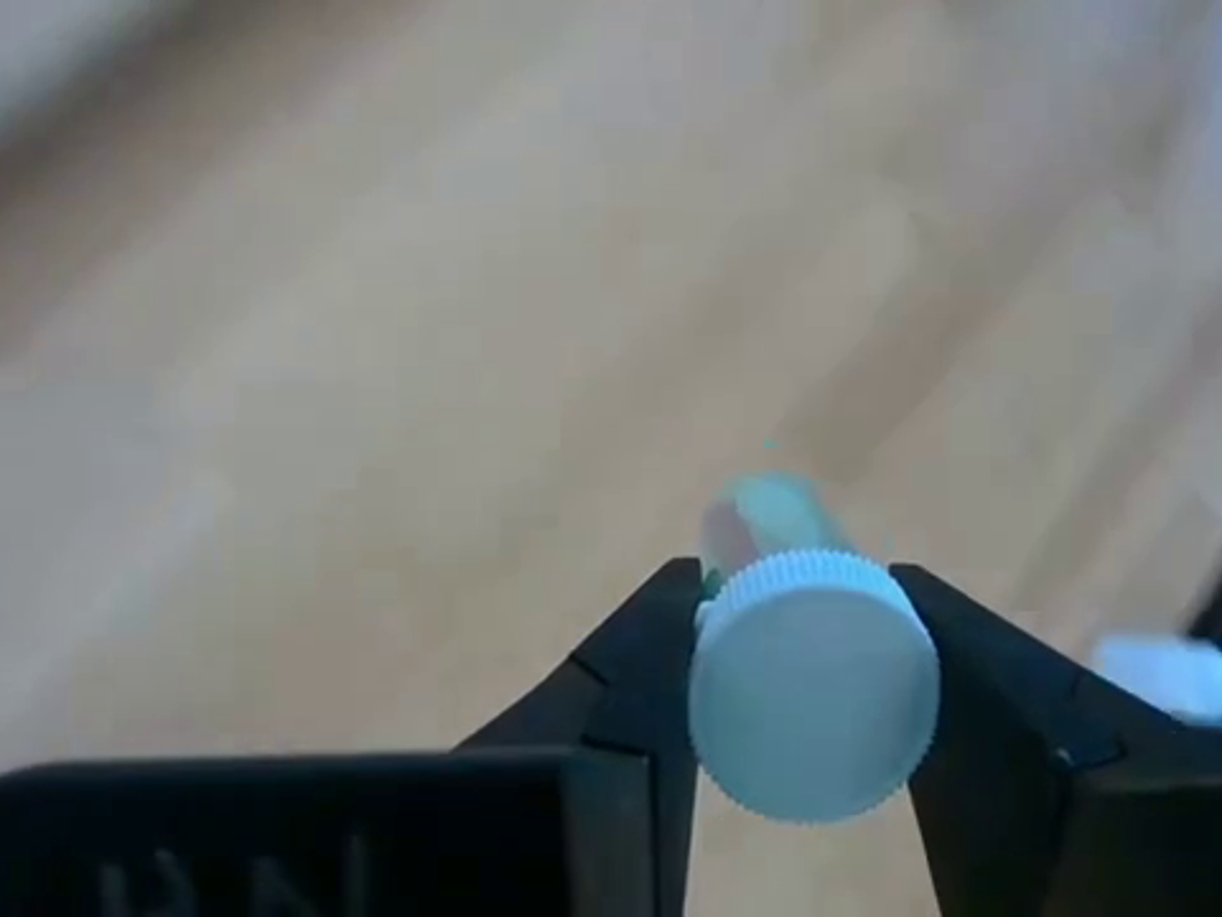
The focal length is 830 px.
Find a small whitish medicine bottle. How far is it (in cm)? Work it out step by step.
Pixel: (815, 658)
Opposite edges: (698, 640), (936, 660)
Apparent size = √((936 - 698)² + (660 - 640)²) = 239 px
Actual size ≈ 2.4 cm
Distance from the camera = focal length · actual size / apparent size = 830 · 2.4 / 239 = 8.3 cm
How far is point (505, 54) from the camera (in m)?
0.358
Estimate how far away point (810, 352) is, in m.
0.384
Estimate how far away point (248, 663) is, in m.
0.311
